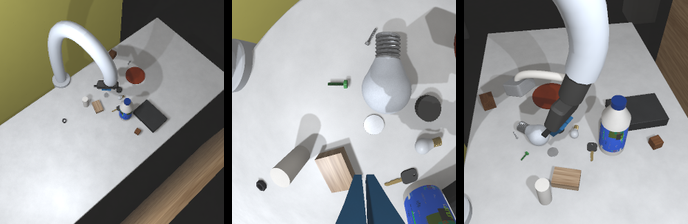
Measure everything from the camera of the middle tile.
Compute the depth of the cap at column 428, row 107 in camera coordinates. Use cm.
approximately 15.0 centimeters
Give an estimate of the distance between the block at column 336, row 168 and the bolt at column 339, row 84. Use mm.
approximately 104 millimeters
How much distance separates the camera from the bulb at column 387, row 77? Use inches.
approximately 4.7 inches
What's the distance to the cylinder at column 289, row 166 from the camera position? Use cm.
approximately 15.1 centimeters
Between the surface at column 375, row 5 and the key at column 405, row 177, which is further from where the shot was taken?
the key at column 405, row 177
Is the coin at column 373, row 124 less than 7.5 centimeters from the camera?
no
